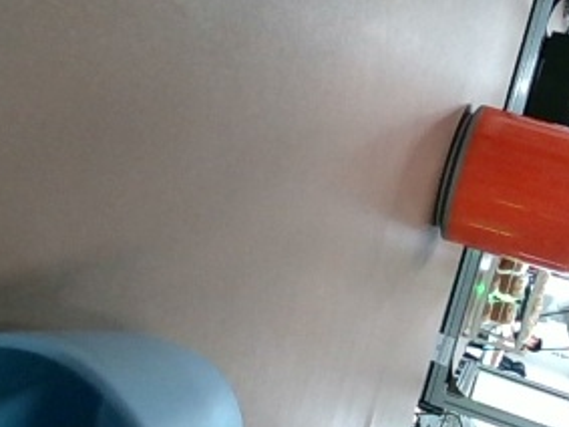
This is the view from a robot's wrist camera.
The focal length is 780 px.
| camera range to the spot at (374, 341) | 81.9 cm |
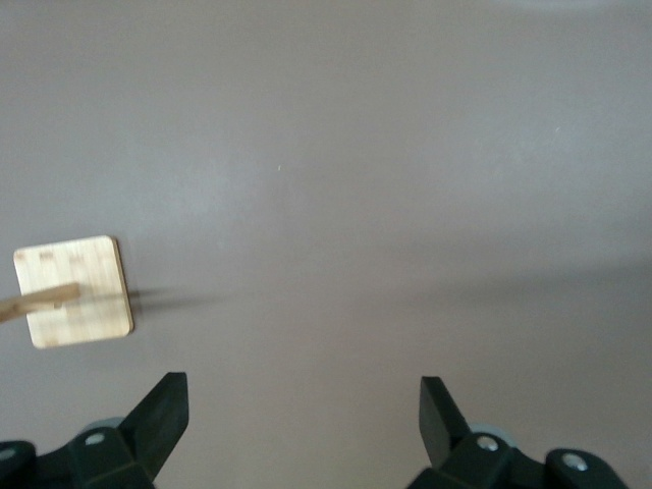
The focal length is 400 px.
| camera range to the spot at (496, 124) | 60.5 cm |
